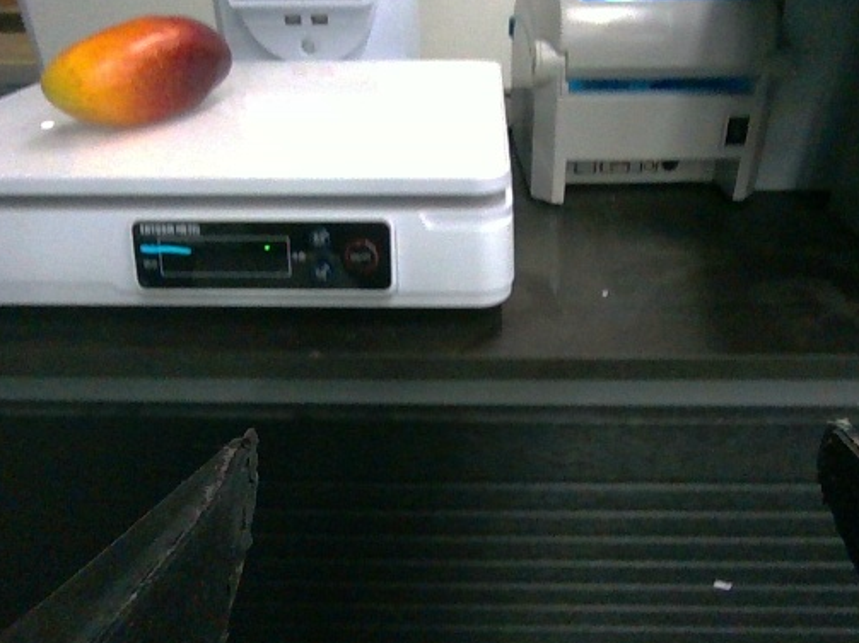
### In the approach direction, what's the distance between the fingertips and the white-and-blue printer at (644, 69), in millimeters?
420

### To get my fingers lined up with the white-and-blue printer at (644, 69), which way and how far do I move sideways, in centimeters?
right 10.7

